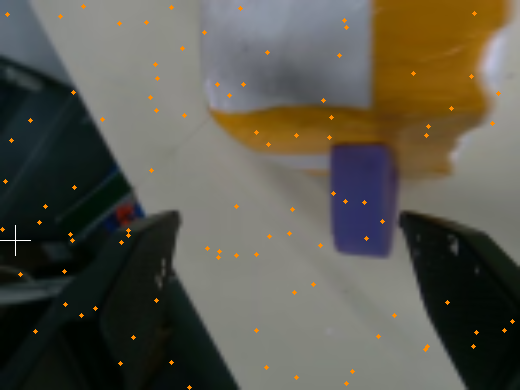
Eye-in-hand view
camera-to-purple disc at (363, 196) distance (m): 0.122
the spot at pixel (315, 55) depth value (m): 0.092
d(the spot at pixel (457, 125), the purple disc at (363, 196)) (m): 0.040
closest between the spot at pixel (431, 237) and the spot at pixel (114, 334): spot at pixel (114, 334)
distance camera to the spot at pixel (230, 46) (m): 0.106
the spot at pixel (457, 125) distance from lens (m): 0.094
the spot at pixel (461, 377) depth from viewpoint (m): 0.072
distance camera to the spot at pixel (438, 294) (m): 0.081
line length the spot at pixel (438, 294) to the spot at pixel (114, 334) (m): 0.076
